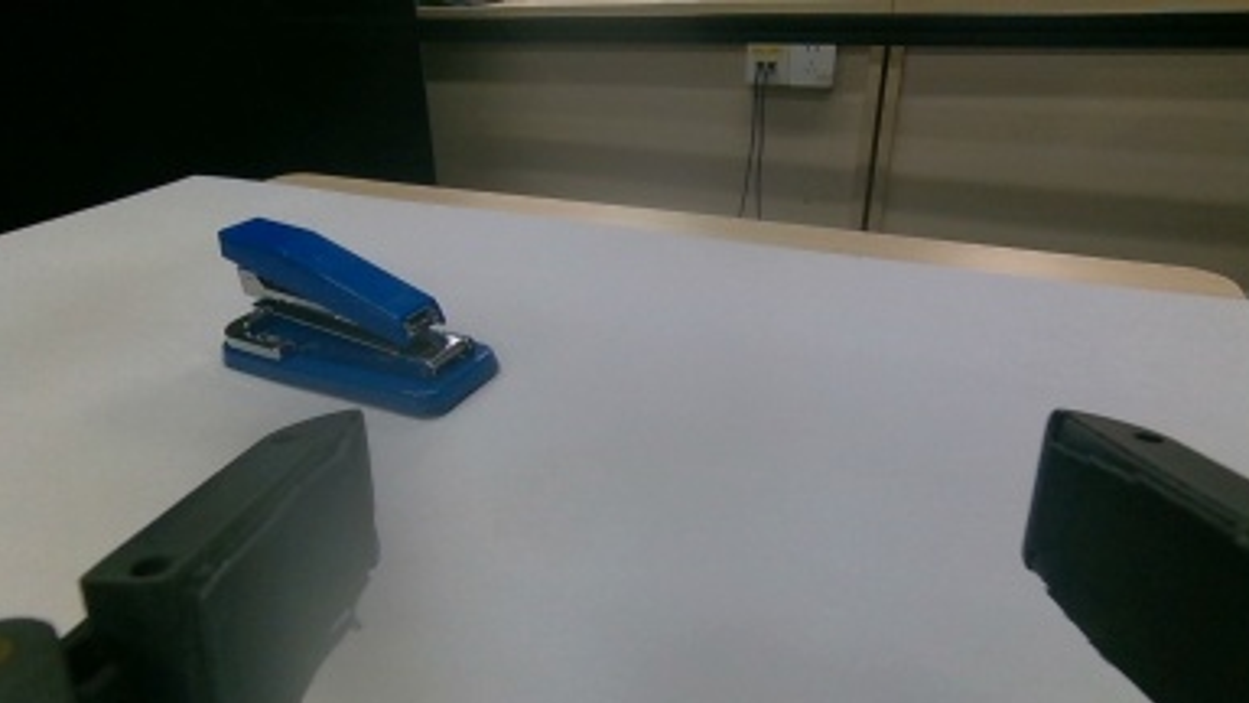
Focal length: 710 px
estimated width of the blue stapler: 55 millimetres
